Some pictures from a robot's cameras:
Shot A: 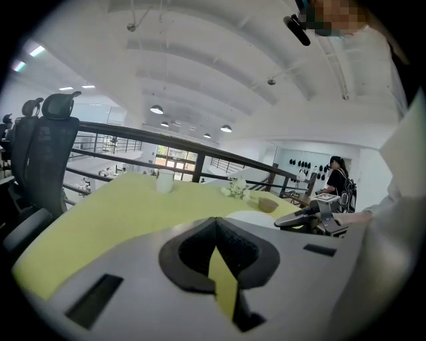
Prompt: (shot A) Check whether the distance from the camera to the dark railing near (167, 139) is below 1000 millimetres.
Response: yes

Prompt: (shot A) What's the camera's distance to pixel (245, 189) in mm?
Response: 578

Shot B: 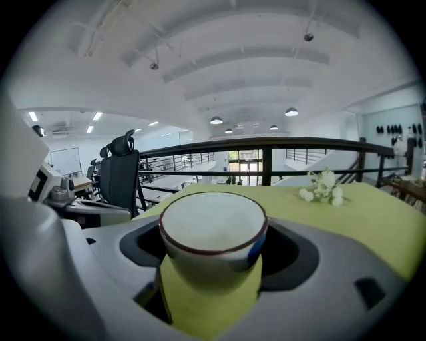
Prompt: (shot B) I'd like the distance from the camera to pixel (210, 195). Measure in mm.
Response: 104

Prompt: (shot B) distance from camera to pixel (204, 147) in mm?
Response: 686

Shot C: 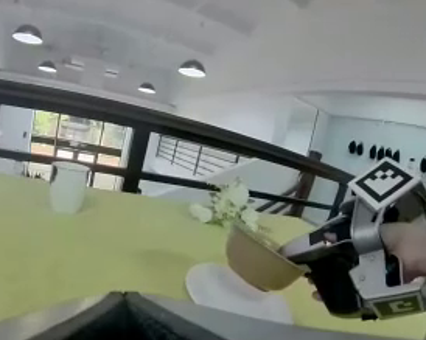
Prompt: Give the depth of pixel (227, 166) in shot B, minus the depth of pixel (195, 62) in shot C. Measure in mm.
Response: 2655

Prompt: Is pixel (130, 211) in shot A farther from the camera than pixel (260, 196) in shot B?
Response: no

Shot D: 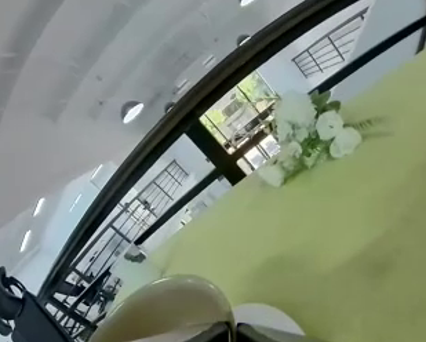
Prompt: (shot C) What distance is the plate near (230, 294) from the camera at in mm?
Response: 320

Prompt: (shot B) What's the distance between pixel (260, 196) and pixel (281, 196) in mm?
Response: 86

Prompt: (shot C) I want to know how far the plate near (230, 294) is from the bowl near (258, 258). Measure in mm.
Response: 88

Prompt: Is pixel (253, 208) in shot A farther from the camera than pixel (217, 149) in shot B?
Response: no

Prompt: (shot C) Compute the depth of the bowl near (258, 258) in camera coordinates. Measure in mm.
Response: 276

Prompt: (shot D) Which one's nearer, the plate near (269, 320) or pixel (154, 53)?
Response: plate near (269, 320)

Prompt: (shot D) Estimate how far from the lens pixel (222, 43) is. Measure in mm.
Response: 5513

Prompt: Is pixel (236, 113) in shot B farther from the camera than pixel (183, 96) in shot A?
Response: yes

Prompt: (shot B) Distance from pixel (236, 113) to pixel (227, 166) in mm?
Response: 3451

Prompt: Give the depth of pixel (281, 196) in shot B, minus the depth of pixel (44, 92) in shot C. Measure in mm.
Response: -192

